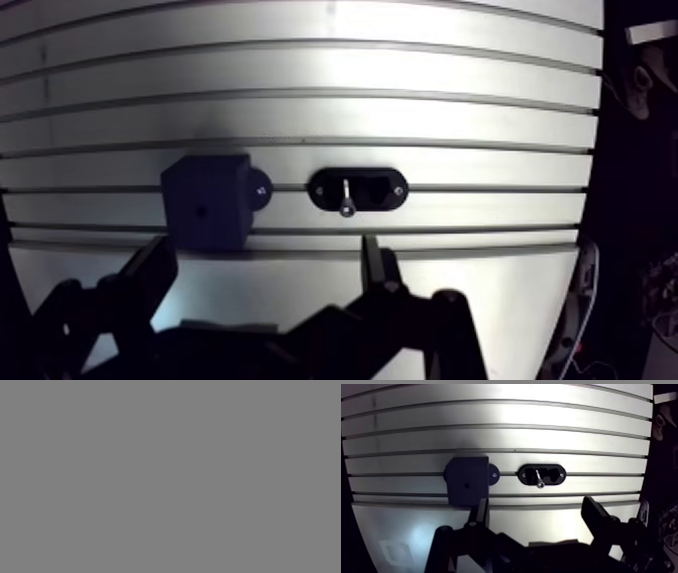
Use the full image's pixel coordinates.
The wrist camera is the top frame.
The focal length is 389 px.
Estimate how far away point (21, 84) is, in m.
0.350
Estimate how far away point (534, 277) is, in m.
0.442
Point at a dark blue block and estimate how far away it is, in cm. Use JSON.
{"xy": [207, 199], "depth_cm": 33.6}
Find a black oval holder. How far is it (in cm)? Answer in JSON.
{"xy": [360, 189], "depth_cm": 37.8}
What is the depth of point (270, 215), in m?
0.417
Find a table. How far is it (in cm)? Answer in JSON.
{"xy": [403, 62], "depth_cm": 36.7}
